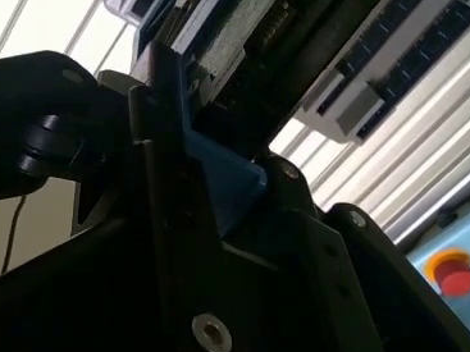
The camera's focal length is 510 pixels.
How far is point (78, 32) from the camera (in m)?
0.331
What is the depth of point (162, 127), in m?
0.103
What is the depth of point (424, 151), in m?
0.387
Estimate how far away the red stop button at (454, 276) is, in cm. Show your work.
Real span ≈ 2.9 cm
Edge pixels: (445, 260), (465, 294)
Span in pixels = √((465 − 445)² + (294 − 260)²) = 39 px
Distance = focal length × real span / span in pixels = 510 × 2.9 / 39 = 37.9 cm
